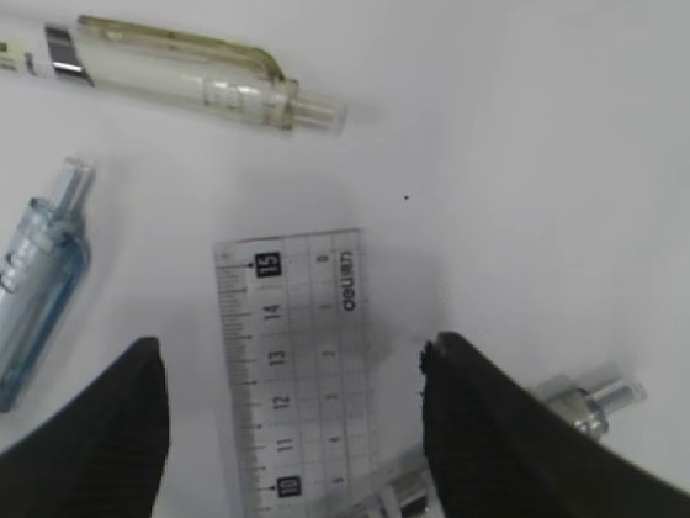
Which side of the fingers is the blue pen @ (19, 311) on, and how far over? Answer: 5.8 centimeters left to line up with the blue pen @ (19, 311).
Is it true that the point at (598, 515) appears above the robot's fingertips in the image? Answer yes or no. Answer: No.
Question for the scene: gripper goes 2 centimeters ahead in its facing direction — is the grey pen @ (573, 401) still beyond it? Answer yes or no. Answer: no
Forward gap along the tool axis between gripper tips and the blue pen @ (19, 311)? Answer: About 1.3 centimeters, forward only.
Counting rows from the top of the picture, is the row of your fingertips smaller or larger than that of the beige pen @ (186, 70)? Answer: The row number is larger for the fingertips.
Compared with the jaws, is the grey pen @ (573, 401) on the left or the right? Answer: For the grey pen @ (573, 401), it's right.
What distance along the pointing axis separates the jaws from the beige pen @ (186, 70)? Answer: Approx. 2.8 centimeters.
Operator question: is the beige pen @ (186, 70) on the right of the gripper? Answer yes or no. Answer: no
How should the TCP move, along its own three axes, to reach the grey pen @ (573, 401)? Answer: The fingertips will meet the grey pen @ (573, 401) after a gripper-frame move of 6.4 centimeters right, 2.0 centimeters down and 0.8 centimeters forward.
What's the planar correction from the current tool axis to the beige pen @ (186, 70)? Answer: Aligning the claw with the beige pen @ (186, 70) in gripper coordinates takes 2.1 centimeters left and 5.0 centimeters up.
